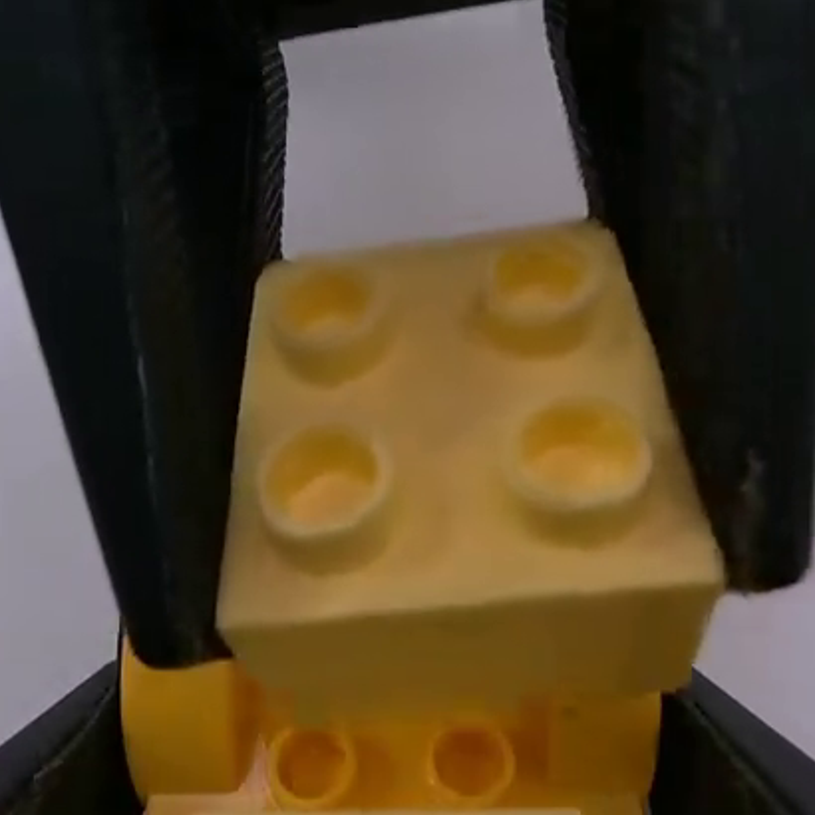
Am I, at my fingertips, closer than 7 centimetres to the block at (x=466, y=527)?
Yes

